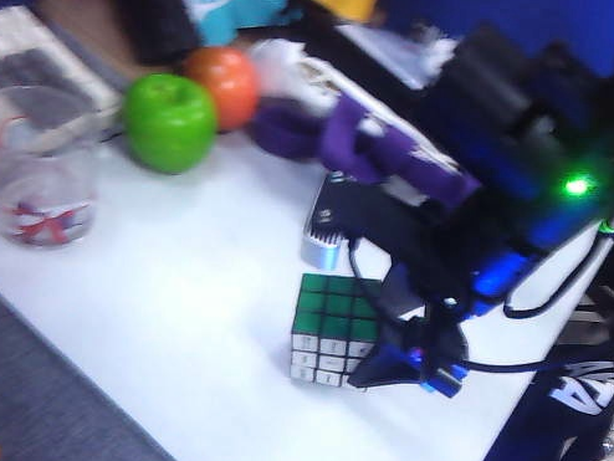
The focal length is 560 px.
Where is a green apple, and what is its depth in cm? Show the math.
Pixel: (168, 121)
Edge pixels: (169, 73), (169, 173)
Span in pixels = 173 - 73 = 100 px
Actual span ≈ 8.3 cm
Depth = focal length × actual span / span in pixels = 560 × 8.3 / 100 = 46.5 cm
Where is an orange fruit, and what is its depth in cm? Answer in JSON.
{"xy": [229, 85], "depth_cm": 52.3}
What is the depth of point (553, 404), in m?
0.978
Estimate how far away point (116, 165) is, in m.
0.499
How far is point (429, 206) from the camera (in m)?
0.559
